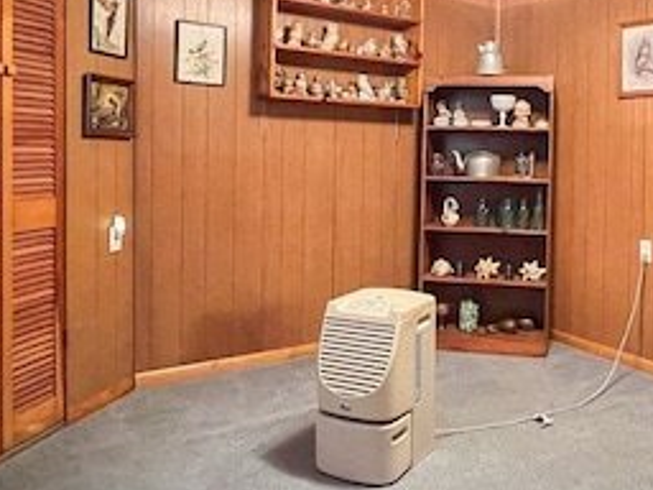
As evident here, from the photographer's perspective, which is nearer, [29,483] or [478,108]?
[29,483]

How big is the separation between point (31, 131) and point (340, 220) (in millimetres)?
1489

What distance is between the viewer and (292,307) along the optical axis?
350 cm

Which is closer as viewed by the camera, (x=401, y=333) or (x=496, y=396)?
(x=401, y=333)

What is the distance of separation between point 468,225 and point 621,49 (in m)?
1.24

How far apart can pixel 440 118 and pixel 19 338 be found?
6.97ft

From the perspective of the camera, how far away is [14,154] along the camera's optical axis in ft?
8.32

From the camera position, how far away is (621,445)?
2.34 meters

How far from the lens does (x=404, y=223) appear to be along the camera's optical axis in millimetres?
3712

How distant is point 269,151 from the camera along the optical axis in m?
3.34

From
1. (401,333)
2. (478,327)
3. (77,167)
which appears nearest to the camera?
(401,333)

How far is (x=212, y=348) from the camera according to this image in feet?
11.0

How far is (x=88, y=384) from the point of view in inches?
117

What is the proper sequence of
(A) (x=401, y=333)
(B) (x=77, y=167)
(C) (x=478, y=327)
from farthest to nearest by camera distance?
(C) (x=478, y=327), (B) (x=77, y=167), (A) (x=401, y=333)

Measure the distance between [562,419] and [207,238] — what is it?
1.78m

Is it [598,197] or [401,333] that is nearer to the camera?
[401,333]

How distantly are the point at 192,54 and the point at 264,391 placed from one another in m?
1.53

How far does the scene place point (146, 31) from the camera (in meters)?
3.00

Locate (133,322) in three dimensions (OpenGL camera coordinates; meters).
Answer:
(-0.77, -0.31, -3.18)

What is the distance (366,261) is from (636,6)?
76.5 inches

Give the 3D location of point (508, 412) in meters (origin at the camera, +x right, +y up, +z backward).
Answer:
(0.77, -0.67, -2.69)

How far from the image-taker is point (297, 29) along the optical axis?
327cm

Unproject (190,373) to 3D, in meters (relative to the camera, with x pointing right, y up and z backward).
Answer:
(-0.56, -0.56, -3.30)
